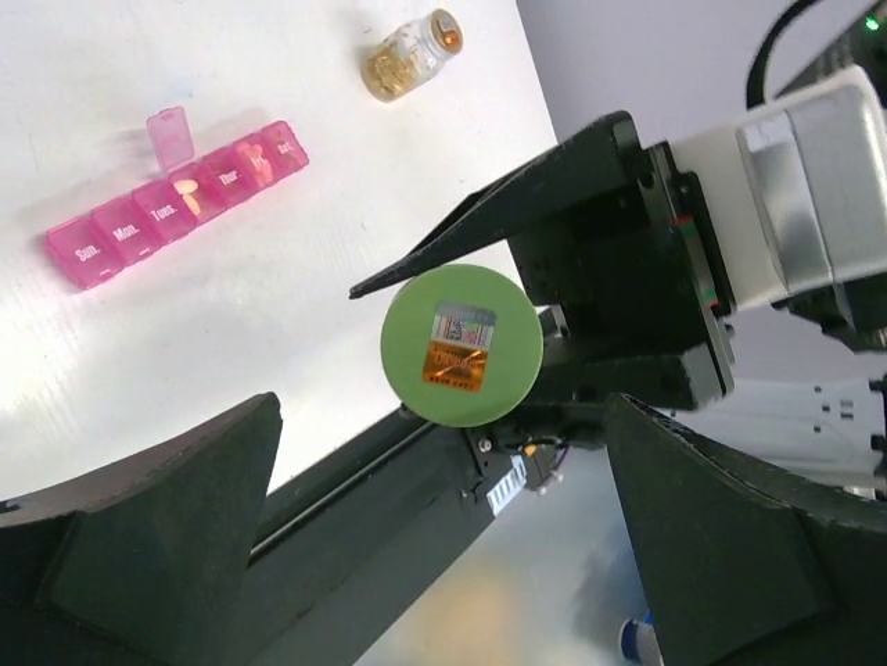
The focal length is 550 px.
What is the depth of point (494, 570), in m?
0.586
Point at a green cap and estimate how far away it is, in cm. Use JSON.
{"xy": [460, 332], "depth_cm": 16.3}
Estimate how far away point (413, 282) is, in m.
0.161
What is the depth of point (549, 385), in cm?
20.9
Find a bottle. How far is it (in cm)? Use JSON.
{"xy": [420, 47], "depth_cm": 47.6}
